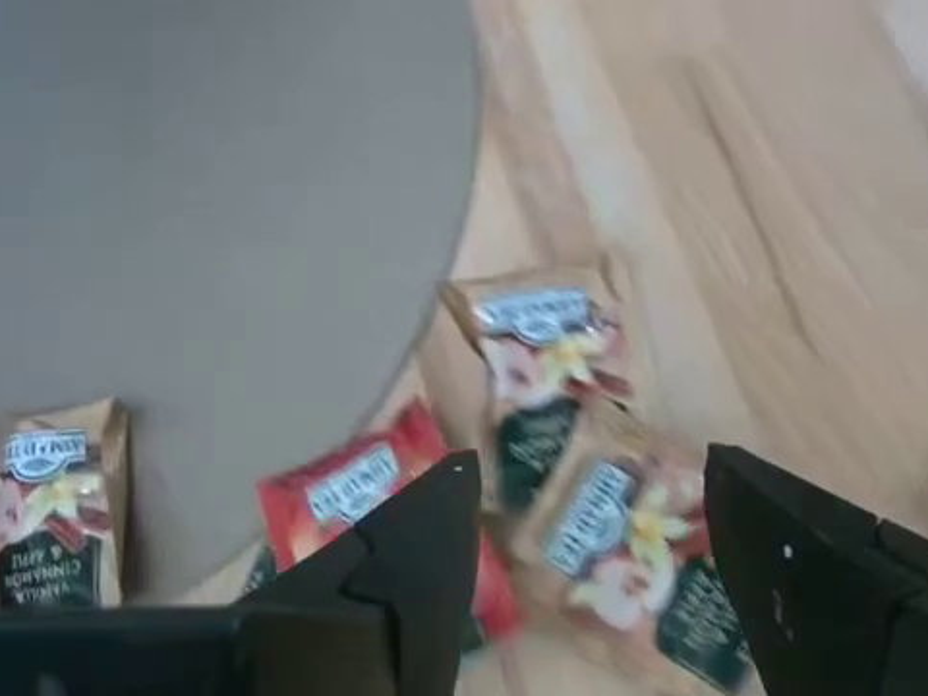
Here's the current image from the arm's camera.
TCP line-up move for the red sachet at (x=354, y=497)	61 millimeters to the left; 46 millimeters down
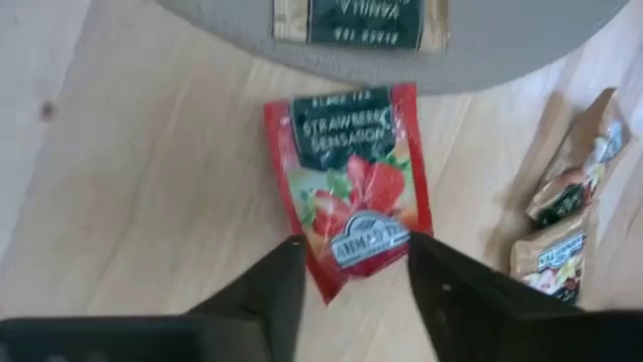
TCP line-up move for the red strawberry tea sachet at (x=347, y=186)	3 millimeters to the left; 20 millimeters up
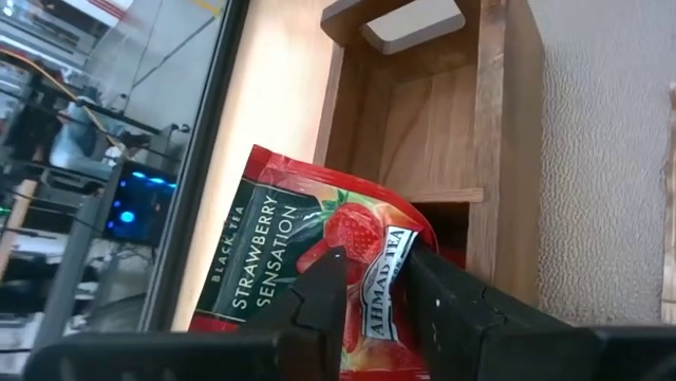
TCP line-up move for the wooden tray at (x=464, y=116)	45 millimeters to the right; 36 millimeters up
